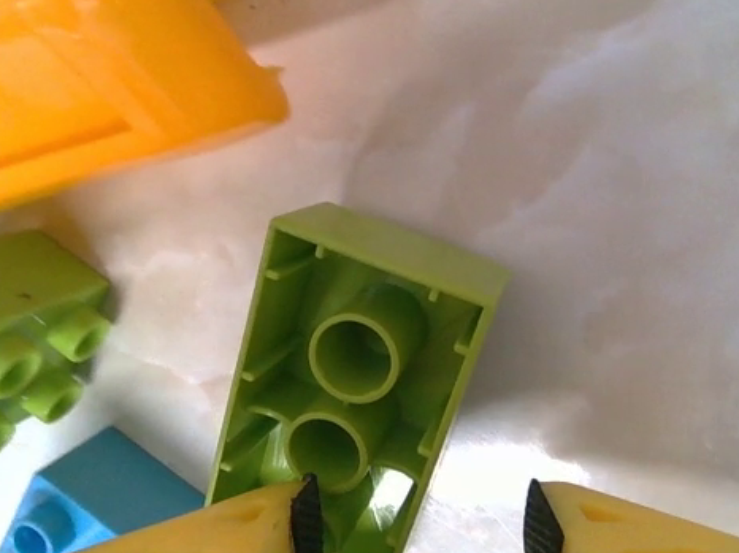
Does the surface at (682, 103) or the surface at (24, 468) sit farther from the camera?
the surface at (24, 468)
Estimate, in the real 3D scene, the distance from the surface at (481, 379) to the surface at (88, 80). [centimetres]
7.2 centimeters
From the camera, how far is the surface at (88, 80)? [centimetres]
7.0 centimeters
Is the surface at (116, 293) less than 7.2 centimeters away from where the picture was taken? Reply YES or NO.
NO
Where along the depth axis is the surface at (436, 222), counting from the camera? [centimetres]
10.1 centimeters
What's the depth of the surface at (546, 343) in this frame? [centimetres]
9.9 centimeters
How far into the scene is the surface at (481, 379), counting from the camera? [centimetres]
10.4 centimeters
